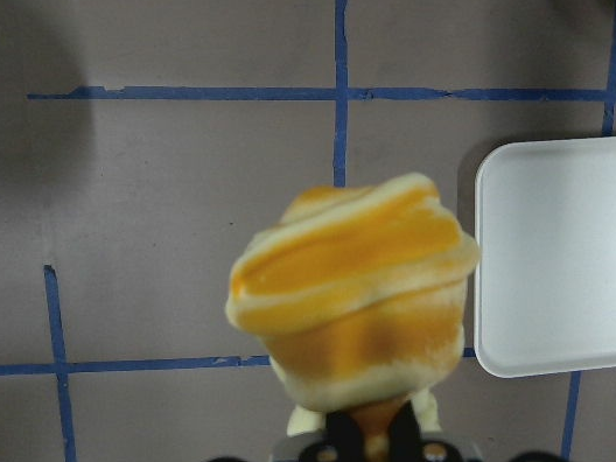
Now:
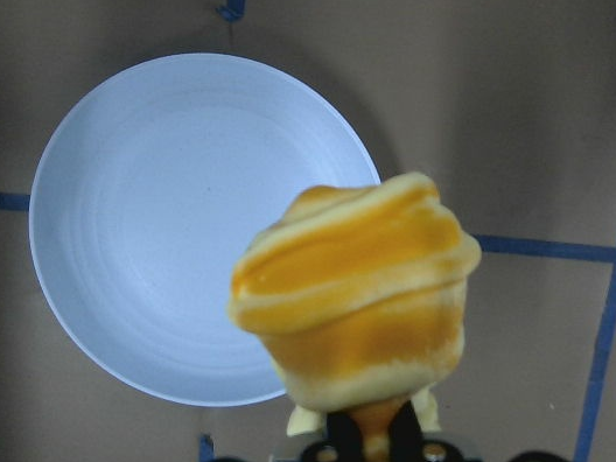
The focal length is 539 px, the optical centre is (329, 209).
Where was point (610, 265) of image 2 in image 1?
[333, 102]
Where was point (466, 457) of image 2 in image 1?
on the gripper
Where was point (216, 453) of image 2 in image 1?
[59, 279]
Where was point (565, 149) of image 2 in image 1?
[283, 16]
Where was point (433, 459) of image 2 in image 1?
on the gripper
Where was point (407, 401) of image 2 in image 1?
on the gripper
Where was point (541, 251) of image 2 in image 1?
[279, 95]
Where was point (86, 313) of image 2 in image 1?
out of view
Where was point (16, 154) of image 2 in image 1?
out of view
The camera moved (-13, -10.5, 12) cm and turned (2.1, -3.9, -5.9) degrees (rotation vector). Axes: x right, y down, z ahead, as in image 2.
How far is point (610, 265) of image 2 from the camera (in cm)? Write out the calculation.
In image 1: (333, 102)
Lens distortion: small
Corrected for the turn = (333, 102) rotated by (-2.1, 3.9, 5.9) degrees = (380, 125)
Parallax in x = 380 - 610 = -230 px
Pixels from centre = 380 - 329 = 51 px
Depth = (focal length * move right - pixels from centre * move ahead) / parallax = (539 * (-13) - 51 * 12) / (-230) = (-7007 - 612) / (-230) = -7619 / (-230) = 33.1 cm
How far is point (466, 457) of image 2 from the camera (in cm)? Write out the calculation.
In image 1: it moves with the camera, so can't triangulate
Depth: about 11.3 cm
